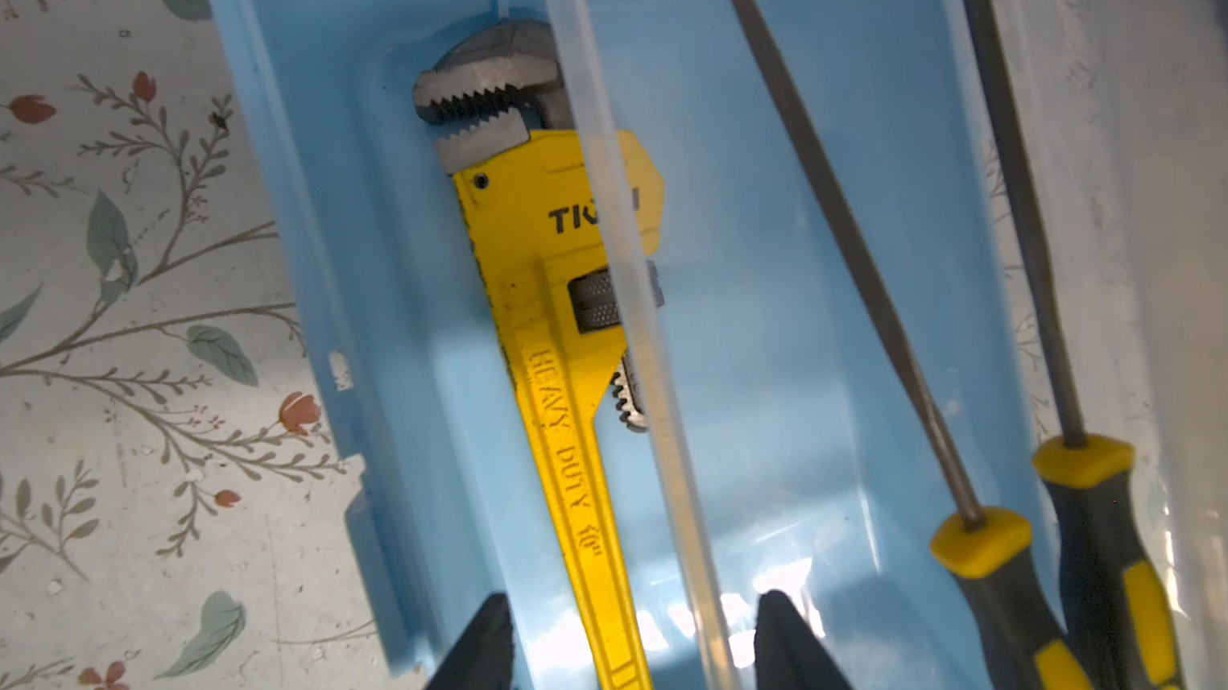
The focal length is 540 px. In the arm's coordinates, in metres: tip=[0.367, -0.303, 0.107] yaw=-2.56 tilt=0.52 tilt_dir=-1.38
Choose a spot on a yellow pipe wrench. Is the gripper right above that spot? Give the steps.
Yellow pipe wrench: pixel (551, 348)
Where the gripper would land: (573, 492)
Gap right in the image ~ -0.007 m
Gap up in the image ~ 0.043 m
Image right, in the arm's axes = (cos(yaw), sin(yaw)) = (cos(-2.56), sin(-2.56)) = (-0.836, -0.549)
Image up, in the arm's axes = (-sin(yaw), cos(yaw)) = (0.549, -0.836)
Move = gap right * image right + gap up * image up = -0.007 * (-0.836, -0.549) + 0.043 * (0.549, -0.836) = (0.029, -0.032) m
Target = tip + move = (0.367, -0.303) + (0.029, -0.032) = (0.396, -0.335) m
Length of the move = sqrt(0.029**2 + (-0.032)**2) = 0.043 m
Lined up (within 0.02 m)? 0.043 >= 0.02, so no
